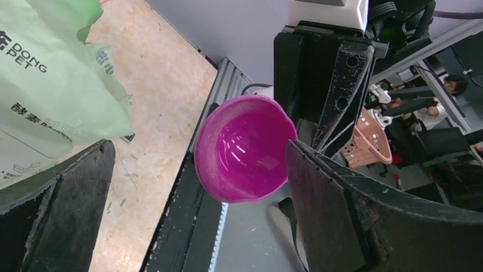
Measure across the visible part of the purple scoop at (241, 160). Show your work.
True size ~ 6.7 cm
Endpoints: (231, 202), (257, 95)
Apparent size = sqrt((257 - 231)**2 + (202 - 95)**2) = 110 px
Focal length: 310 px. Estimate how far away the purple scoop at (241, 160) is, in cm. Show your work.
Depth = focal length * true size / apparent size = 310 * 6.7 / 110 = 18.9 cm
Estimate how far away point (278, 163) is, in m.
0.197
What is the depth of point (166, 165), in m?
0.587
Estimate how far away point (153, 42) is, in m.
0.741
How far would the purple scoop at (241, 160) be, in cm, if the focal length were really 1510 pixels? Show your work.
Depth = focal length * true size / apparent size = 1510 * 6.7 / 110 = 92.0 cm
